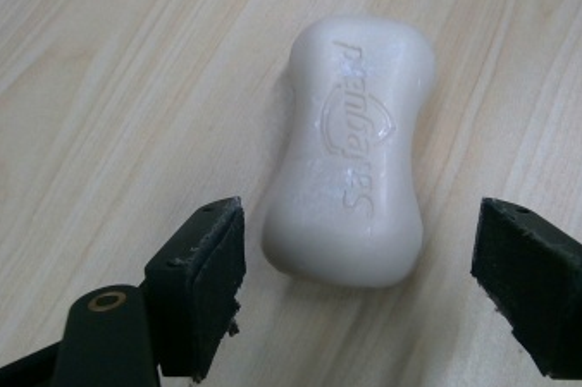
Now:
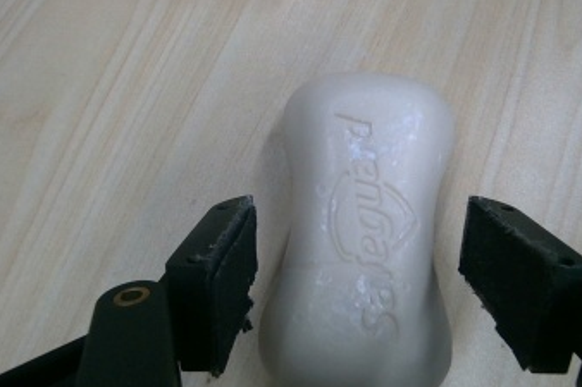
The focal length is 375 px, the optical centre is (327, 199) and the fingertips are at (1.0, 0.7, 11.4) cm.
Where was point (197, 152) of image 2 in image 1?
[217, 88]
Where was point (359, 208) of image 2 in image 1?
[347, 113]
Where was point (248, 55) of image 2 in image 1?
[266, 11]
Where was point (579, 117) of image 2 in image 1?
[553, 73]
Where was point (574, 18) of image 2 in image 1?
out of view
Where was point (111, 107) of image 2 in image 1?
[147, 49]
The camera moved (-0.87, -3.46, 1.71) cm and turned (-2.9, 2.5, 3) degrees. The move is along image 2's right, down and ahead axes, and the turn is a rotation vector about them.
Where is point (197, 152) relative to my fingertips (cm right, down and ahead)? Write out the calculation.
Match in image 1: (217, 88)
Lens distortion: small
Without the rotation = (217, 88) rotated by (2.9, -2.5, -3) degrees = (191, 72)
Disparity in y = 72 - 152 = -80 px
Pixels from centre = 72 - 199 = -127 px
Depth = (focal length * move down - pixels from centre * move ahead) / disparity = (375 * (-3.46) - (-127) * 1.71) / (-80) = (-1297.5 - (-217.17)) / (-80) = -1080.33 / (-80) = 13.5 cm
Right of the camera = (x - centre x) * depth / focal length = (197 - 327) * 13.5 / 375 = -4.7 cm
Down from the camera = (y - centre y) * depth / focal length = (152 - 199) * 13.5 / 375 = -1.7 cm
From the fingertips = (right, down, depth) - fingertips = (-4.7, -1.7, 13.5) - (1.0, 0.7, 11.4) = (-5.7, -2.4, 2.1) cm
Between the fingers? no
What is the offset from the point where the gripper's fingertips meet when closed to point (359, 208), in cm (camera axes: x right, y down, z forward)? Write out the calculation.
Match in image 1: (347, 113)
Lens distortion: small
Without the rotation = (347, 113) rotated by (2.9, -2.5, -3) degrees = (326, 92)
Disparity in y = 92 - 208 = -116 px
Pixels from centre = 92 - 199 = -107 px
Depth = (focal length * move down - pixels from centre * move ahead) / disparity = (375 * (-3.46) - (-107) * 1.71) / (-116) = (-1297.5 - (-182.97)) / (-116) = -1114.53 / (-116) = 9.6 cm
Right of the camera = (x - centre x) * depth / focal length = (359 - 327) * 9.6 / 375 = 0.8 cm
Down from the camera = (y - centre y) * depth / focal length = (208 - 199) * 9.6 / 375 = 0.2 cm
From the fingertips = (right, down, depth) - fingertips = (0.8, 0.2, 9.6) - (1.0, 0.7, 11.4) = (-0.2, -0.5, -1.8) cm
Between the fingers? maybe
